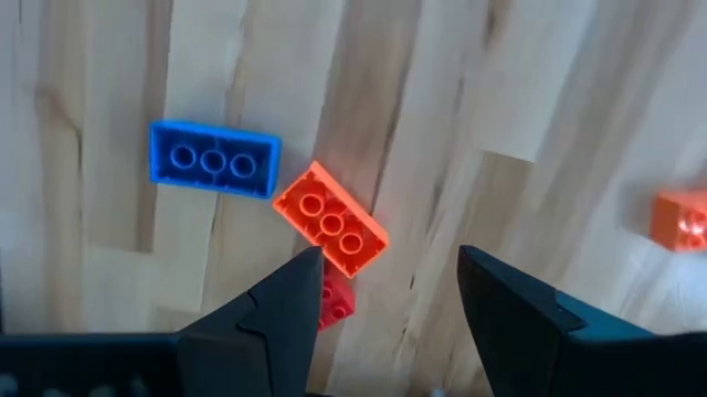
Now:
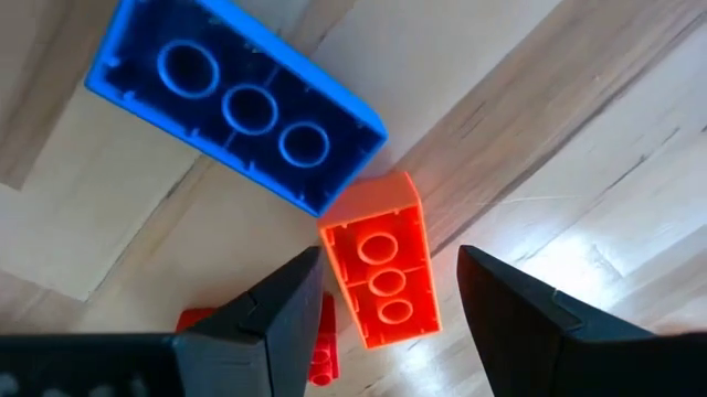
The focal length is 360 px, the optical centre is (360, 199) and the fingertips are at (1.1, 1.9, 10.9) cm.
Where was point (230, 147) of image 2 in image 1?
[215, 184]
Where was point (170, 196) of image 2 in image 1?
[213, 228]
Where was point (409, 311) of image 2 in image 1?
[360, 240]
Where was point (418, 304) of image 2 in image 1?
[363, 233]
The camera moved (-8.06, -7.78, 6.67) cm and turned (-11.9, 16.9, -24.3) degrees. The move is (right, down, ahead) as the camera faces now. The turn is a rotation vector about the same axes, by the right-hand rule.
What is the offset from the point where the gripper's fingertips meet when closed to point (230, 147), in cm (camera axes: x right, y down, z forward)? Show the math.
Same point in image 1: (215, 184)
Lens distortion: small
Without the rotation = (215, 184) rotated by (11.9, -16.9, 24.3) degrees = (104, -1)
Shift in y = -1 - 147 = -148 px
Pixels from centre = -1 - 199 = -200 px
Depth = (focal length × move down - pixels from centre × move ahead) / shift = (360 × (-7.78) - (-200) × 6.67) / (-148) = (-2800.8 - (-1334)) / (-148) = -1466.8 / (-148) = 9.9 cm
Right of the camera = (x - centre x) × depth / focal length = (230 - 360) × 9.9 / 360 = -3.6 cm
Down from the camera = (y - centre y) × depth / focal length = (147 - 199) × 9.9 / 360 = -1.4 cm
From the fingertips = (right, down, depth) - fingertips = (-3.6, -1.4, 9.9) - (1.1, 1.9, 10.9) = (-4.7, -3.3, -1.0) cm
Is that point where the fingertips would close? no
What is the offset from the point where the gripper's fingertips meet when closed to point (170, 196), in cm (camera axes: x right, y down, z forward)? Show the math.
Same point in image 1: (213, 228)
Lens distortion: small
Without the rotation = (213, 228) rotated by (11.9, -16.9, 24.3) degrees = (83, 50)
Shift in y = 50 - 196 = -146 px
Pixels from centre = 50 - 199 = -149 px
Depth = (focal length × move down - pixels from centre × move ahead) / shift = (360 × (-7.78) - (-149) × 6.67) / (-146) = (-2800.8 - (-993.83)) / (-146) = -1806.97 / (-146) = 12.4 cm
Right of the camera = (x - centre x) × depth / focal length = (170 - 360) × 12.4 / 360 = -6.5 cm
Down from the camera = (y - centre y) × depth / focal length = (196 - 199) × 12.4 / 360 = -0.1 cm
From the fingertips = (right, down, depth) - fingertips = (-6.5, -0.1, 12.4) - (1.1, 1.9, 10.9) = (-7.6, -2.0, 1.5) cm
Is that point where the fingertips would close? no
